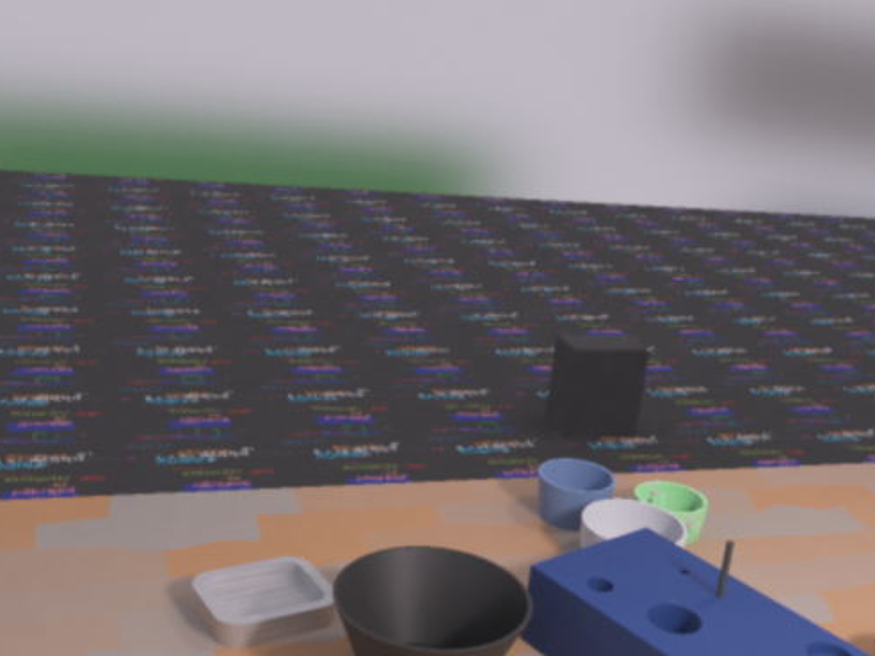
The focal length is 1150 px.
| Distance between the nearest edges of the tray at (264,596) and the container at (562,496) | 0.20 metres |
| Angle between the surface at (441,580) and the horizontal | 67 degrees |
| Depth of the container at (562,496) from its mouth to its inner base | 0.03 metres |
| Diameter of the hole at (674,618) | 0.03 metres |
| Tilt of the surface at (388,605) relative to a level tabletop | 67 degrees |
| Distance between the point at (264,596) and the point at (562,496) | 0.24 metres |
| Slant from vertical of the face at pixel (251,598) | 90 degrees |
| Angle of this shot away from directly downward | 73 degrees |
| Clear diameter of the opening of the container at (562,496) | 0.05 metres |
